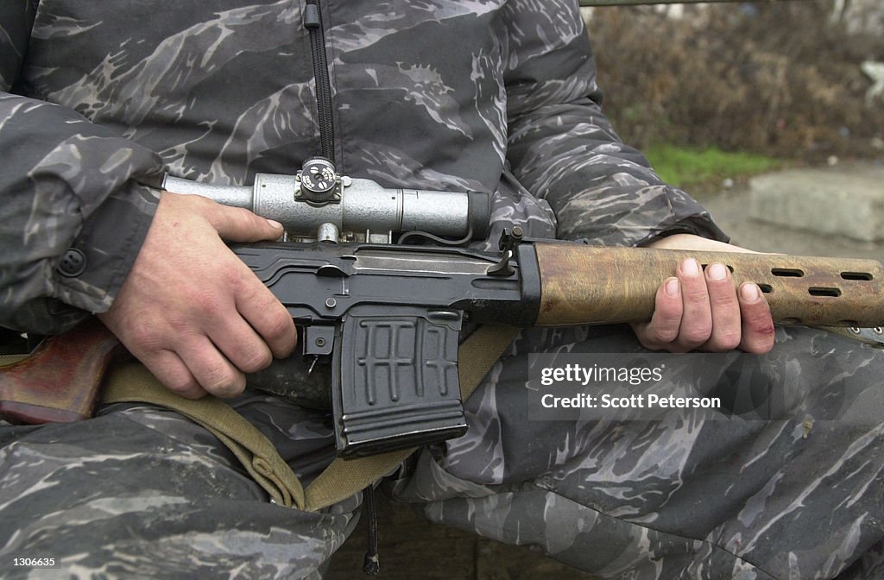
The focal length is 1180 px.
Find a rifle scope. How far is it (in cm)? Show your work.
Location: (348, 205)
Edge pixels: (162, 186), (489, 218)
Span in the image = √((489 - 162)² + (218 - 186)²) = 329 px
Real span ≈ 22.5 cm
Distance from the camera = focal length · real span / span in the image = 1180 · 22.5 / 329 = 80.7 cm
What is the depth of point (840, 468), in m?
0.803
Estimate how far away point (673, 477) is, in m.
0.807
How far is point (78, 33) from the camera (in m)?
0.787
